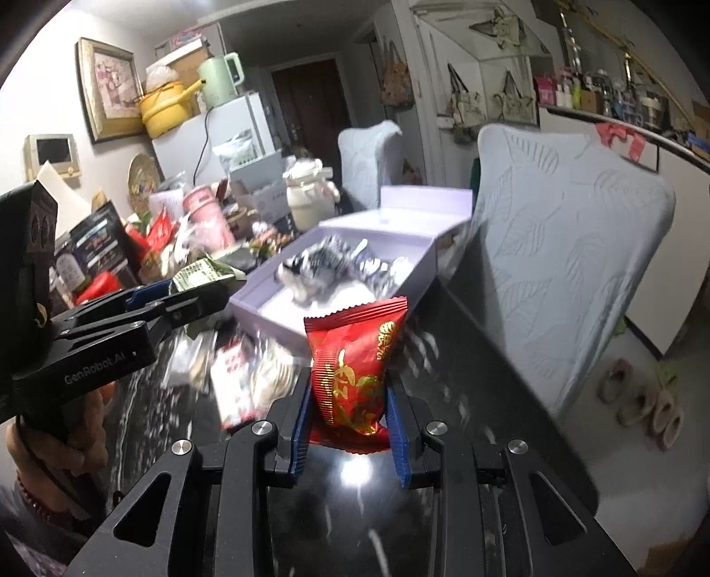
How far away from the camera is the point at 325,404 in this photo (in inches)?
3.98

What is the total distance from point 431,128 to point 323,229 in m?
1.760

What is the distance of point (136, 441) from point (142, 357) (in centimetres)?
30.4

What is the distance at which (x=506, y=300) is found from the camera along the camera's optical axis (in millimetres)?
483

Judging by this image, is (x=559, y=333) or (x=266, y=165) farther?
(x=266, y=165)

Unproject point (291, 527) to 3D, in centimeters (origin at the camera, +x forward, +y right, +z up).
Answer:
(16.9, -4.9, -18.9)

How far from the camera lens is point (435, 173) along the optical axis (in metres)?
1.891

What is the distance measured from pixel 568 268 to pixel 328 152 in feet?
12.592

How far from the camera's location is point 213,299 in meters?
0.150

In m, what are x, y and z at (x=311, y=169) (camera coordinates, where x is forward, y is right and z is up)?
(0.526, -0.082, 0.281)

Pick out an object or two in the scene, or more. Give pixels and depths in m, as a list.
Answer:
- red snack packet [355,360]: 0.105 m

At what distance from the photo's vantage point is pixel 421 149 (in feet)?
6.259

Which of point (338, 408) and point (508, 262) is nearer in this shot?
point (338, 408)

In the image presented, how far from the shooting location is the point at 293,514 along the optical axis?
179 millimetres

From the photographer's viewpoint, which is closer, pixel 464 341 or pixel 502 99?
pixel 464 341

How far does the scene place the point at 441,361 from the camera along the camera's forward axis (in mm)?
277

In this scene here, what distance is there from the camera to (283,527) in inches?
6.69

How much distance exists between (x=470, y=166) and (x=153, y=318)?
2359 millimetres
